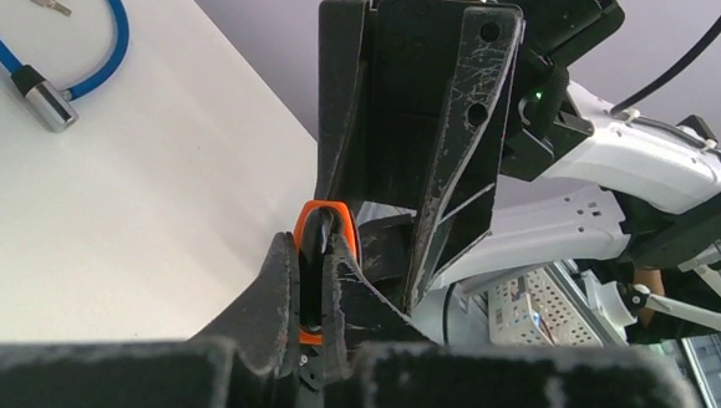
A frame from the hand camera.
Quick one: the point at (359, 296) or the point at (105, 50), which is farther out from the camera?
=> the point at (105, 50)
What's the camera's distance to the point at (234, 16), in mm?
=> approximately 765 millimetres
Distance, the point at (51, 300) to the point at (283, 258), in mm?
=> approximately 342 millimetres
Camera distance of the point at (283, 258), in mm?
=> approximately 118 millimetres
how far apart the point at (105, 50) and the point at (359, 296)
(in mm)
=> approximately 546 millimetres
how far away is the point at (201, 50) from the camera in this shot
(in mm)
=> approximately 671 millimetres
How far away does the point at (51, 300) sit from the point where this was shot, in mm?
=> approximately 381 millimetres
